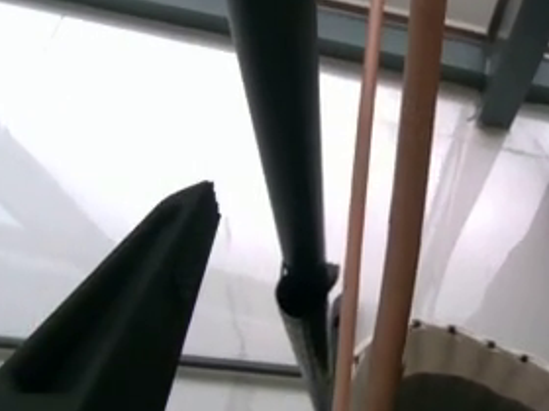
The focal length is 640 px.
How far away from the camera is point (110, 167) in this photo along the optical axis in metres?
1.17

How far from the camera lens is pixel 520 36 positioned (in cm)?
90.0

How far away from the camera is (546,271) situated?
1.02m

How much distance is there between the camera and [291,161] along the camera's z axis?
223 mm

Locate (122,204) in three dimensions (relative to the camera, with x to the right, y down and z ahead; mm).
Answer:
(-246, -1, 1145)

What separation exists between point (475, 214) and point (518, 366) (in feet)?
1.68

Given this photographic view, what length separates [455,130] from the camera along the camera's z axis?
3.719 feet

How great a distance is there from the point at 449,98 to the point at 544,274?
377mm

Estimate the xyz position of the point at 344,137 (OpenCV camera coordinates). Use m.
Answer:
(0.132, -0.123, 1.163)

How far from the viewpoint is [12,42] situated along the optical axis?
49.98 inches

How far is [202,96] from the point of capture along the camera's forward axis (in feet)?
3.94

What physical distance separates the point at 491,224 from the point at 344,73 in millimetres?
394

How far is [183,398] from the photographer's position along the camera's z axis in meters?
1.02

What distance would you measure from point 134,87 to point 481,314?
2.418 feet

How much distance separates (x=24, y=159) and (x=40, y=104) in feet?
0.35

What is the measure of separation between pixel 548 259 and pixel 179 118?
2.290ft

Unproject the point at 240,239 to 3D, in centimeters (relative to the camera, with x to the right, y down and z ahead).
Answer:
(-5.1, 5.8, 110.3)

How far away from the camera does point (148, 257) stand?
18.6 centimetres
